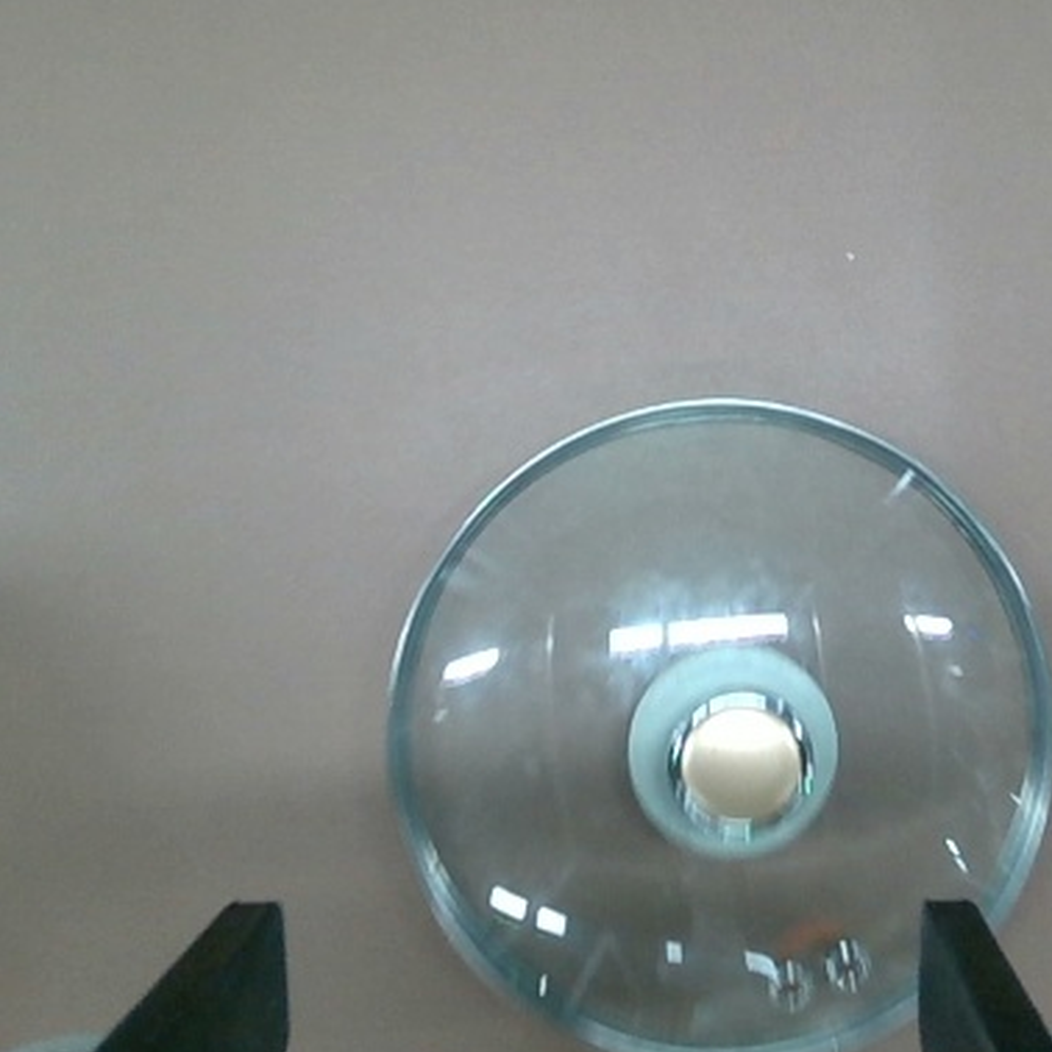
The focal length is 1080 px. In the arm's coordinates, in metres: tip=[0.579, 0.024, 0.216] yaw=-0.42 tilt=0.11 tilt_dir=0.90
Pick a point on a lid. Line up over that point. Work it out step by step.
Lid: at (722, 730)
Going straight down, the gripper lands at: (630, 700)
Gap right in the picture ≈ 0.029 m
Gap up in the picture ≈ -0.001 m
Picture right, in the arm's axes = (cos(yaw), sin(yaw)) = (cos(-0.42), sin(-0.42)) = (0.913, -0.408)
Picture up, in the arm's axes = (-sin(yaw), cos(yaw)) = (0.408, 0.913)
Move = gap right · picture right + gap up · picture up = 0.029 · (0.913, -0.408) + (-0.001) · (0.408, 0.913) = (0.026, -0.013) m
Goal = tip + move = (0.579, 0.024) + (0.026, -0.013) = (0.605, 0.011) m
Length of the move = √(0.026² + (-0.013)²) = 0.029 m
Lined up already (within 0.02 m)? 0.029 ≥ 0.02, so no
